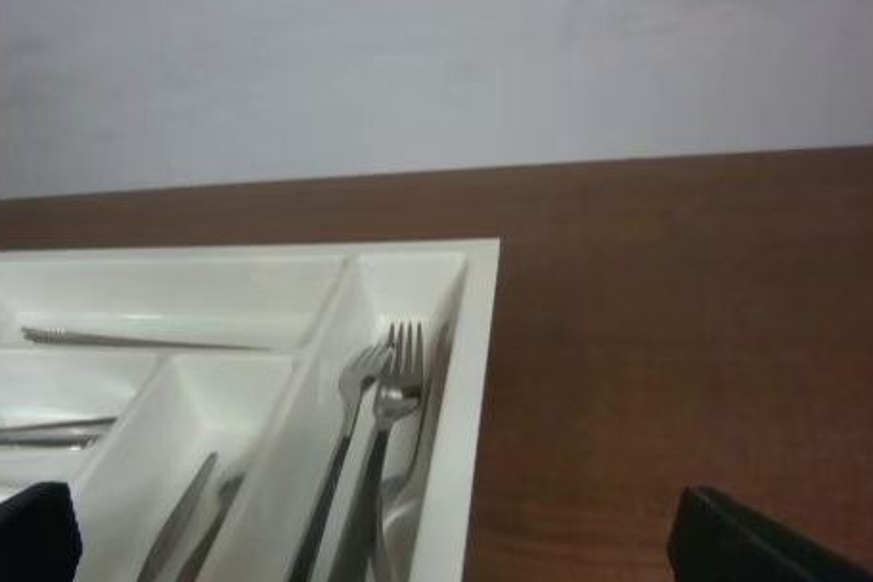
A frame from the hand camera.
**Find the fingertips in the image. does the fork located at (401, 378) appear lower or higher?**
higher

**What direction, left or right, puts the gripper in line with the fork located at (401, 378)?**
right

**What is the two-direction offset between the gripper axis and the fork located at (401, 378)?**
17 mm right, then 123 mm down

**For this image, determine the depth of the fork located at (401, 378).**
354 mm

